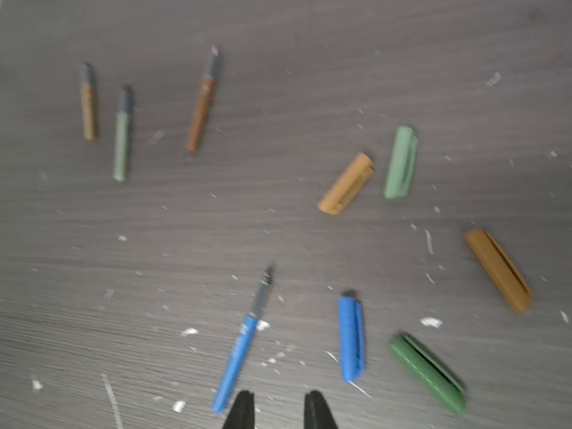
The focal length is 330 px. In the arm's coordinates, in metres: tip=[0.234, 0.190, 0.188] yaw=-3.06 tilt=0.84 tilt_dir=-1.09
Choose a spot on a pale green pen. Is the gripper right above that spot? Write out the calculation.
Pale green pen: pixel (122, 130)
Spot straight below the gripper: (368, 353)
Gap right in the image ≈ -0.272 m
Gap up in the image ≈ 0.235 m
Image right, in the arm's axes = (cos(yaw), sin(yaw)) = (cos(-3.06), sin(-3.06)) = (-0.997, -0.082)
Image up, in the arm's axes = (-sin(yaw), cos(yaw)) = (0.082, -0.997)
Move = gap right × image right + gap up × image up = -0.272 × (-0.997, -0.082) + 0.235 × (0.082, -0.997) = (0.290, -0.212) m
Goal = tip + move = (0.234, 0.190) + (0.290, -0.212) = (0.524, -0.022) m
Length of the move = √(0.290² + (-0.212)²) = 0.359 m
Lined up (within 0.02 m)? 0.359 ≥ 0.02, so no
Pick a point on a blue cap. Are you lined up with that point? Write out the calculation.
Blue cap: pixel (348, 306)
Spot straight below the gripper: (368, 353)
Gap right in the image ≈ -0.011 m
Gap up in the image ≈ 0.033 m
Image right, in the arm's axes = (cos(yaw), sin(yaw)) = (cos(-3.06), sin(-3.06)) = (-0.997, -0.082)
Image up, in the arm's axes = (-sin(yaw), cos(yaw)) = (0.082, -0.997)
Move = gap right × image right + gap up × image up = -0.011 × (-0.997, -0.082) + 0.033 × (0.082, -0.997) = (0.014, -0.032) m
Goal = tip + move = (0.234, 0.190) + (0.014, -0.032) = (0.248, 0.158) m
Length of the move = √(0.014² + (-0.032)²) = 0.035 m
Lined up (within 0.02 m)? 0.035 ≥ 0.02, so no
